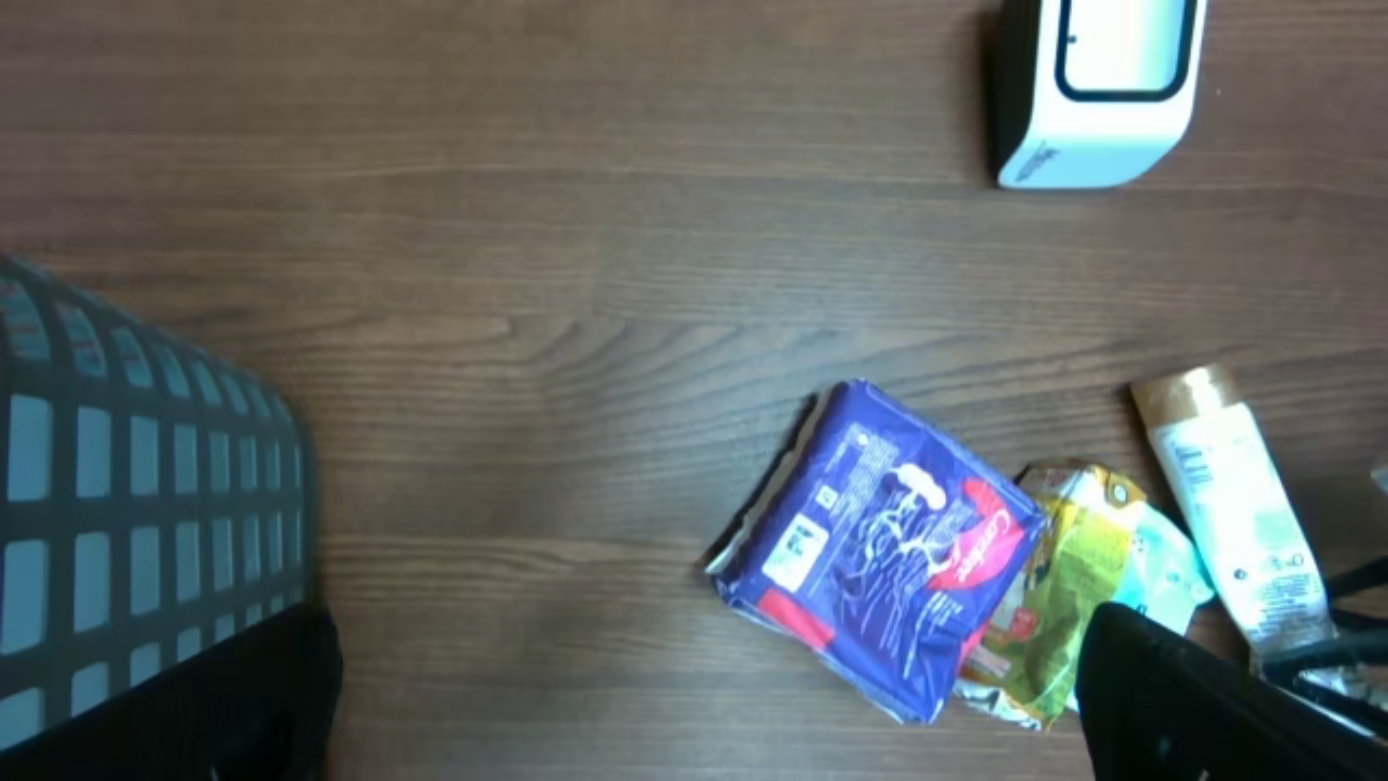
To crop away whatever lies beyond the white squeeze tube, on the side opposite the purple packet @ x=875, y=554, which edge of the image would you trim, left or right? right
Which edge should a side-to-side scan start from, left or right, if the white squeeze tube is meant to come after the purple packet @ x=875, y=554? left
